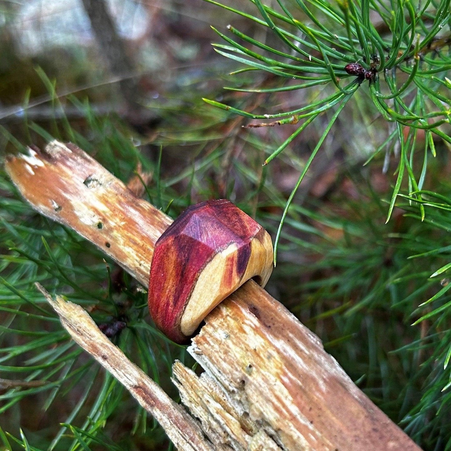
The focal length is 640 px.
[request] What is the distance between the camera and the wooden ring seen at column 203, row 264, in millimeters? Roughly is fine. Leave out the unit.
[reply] 110
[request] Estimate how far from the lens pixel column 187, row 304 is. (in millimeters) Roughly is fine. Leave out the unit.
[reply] 113
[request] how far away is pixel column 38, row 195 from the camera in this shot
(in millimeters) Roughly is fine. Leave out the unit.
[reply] 140
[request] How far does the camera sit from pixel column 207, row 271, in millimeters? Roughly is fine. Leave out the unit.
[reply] 111
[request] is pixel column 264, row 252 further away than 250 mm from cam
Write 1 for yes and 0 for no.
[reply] 0
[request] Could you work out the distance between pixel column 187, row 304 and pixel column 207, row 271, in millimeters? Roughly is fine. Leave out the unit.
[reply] 7
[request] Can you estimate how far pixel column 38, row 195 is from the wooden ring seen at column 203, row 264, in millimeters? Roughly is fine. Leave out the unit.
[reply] 49
